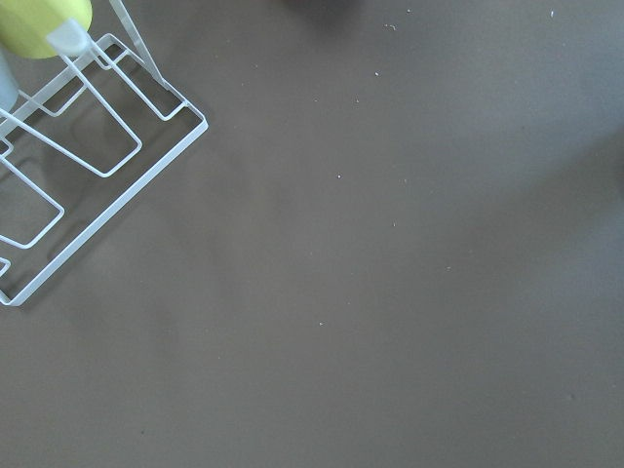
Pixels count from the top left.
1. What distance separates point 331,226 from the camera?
The z-distance from the camera to point 331,226 is 401 mm.
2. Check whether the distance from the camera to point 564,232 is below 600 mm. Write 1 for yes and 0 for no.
1
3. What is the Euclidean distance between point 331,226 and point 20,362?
Taking depth into account, point 331,226 and point 20,362 are 279 mm apart.
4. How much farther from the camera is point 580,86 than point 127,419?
The difference in camera distance, point 580,86 minus point 127,419, is 81 mm.
